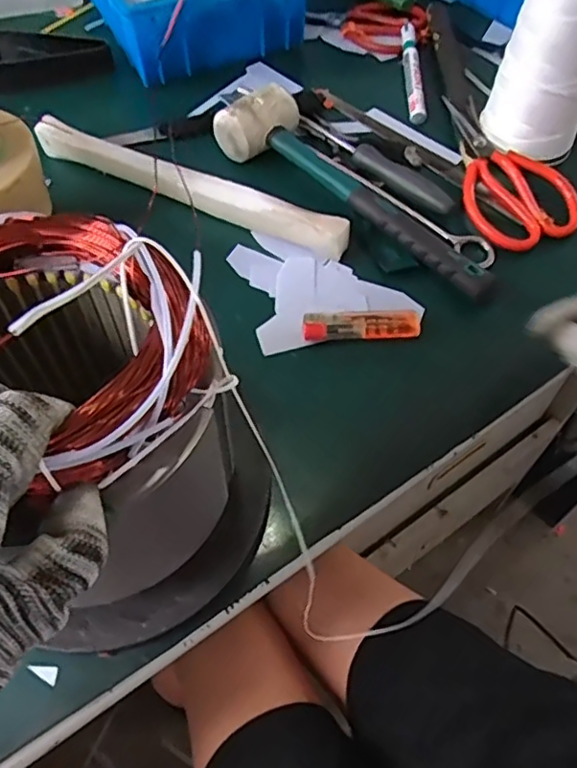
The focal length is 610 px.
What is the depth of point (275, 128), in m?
0.493
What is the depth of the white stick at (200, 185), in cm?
51.9
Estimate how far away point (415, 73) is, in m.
0.616
